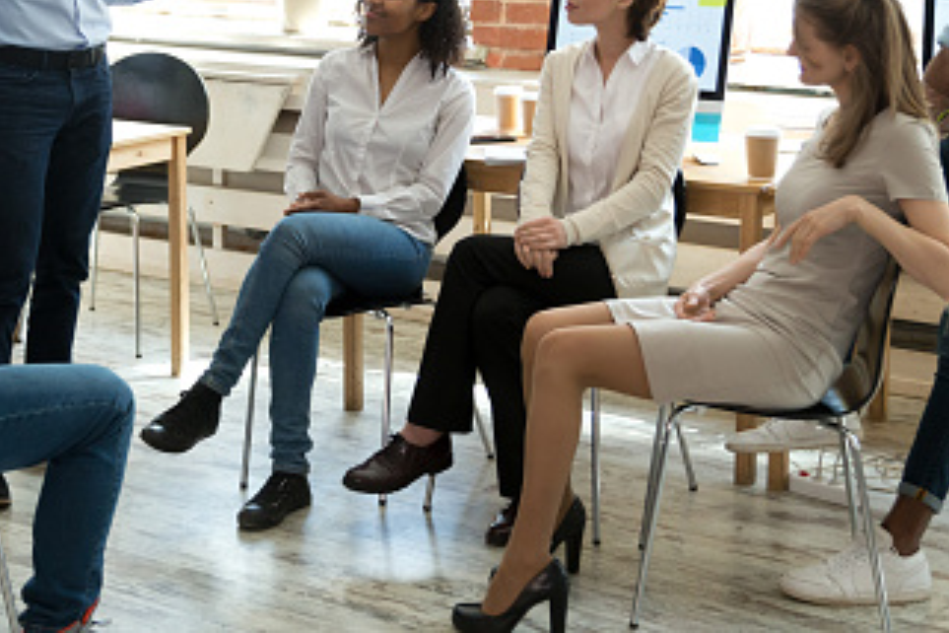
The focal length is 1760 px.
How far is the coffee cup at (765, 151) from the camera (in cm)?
395.0
